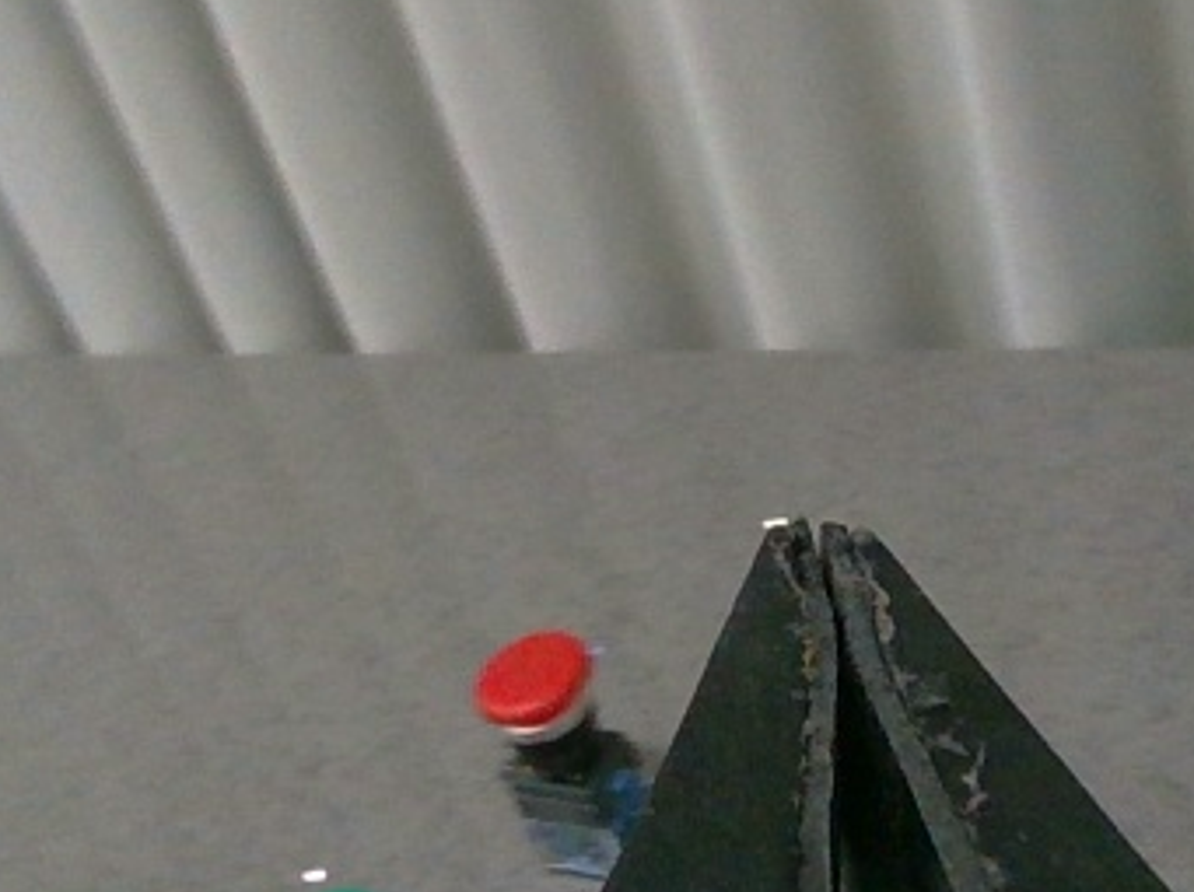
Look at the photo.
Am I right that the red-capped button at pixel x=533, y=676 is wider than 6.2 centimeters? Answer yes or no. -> no
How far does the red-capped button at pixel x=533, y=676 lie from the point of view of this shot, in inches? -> The camera is 16.3 inches from the red-capped button at pixel x=533, y=676.
